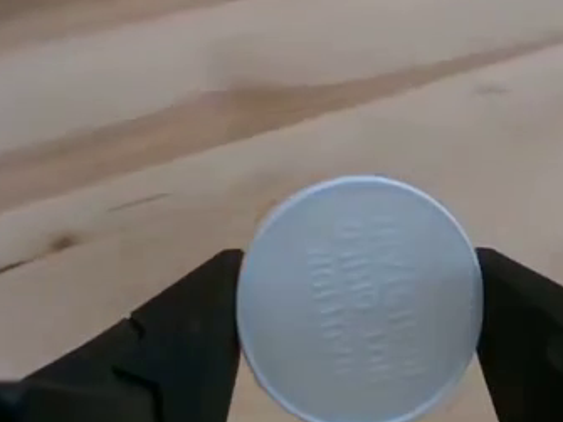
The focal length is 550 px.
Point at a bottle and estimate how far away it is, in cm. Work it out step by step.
Position in the image: (358, 301)
Endpoints: (237, 303), (481, 303)
Size in pixels = 481 - 237 = 244 px
Physical size ≈ 4.2 cm
Distance from the camera = focal length · physical size / size in pixels = 550 · 4.2 / 244 = 9.5 cm
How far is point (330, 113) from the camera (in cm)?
23.3
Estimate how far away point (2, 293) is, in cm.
19.1
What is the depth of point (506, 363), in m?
0.086
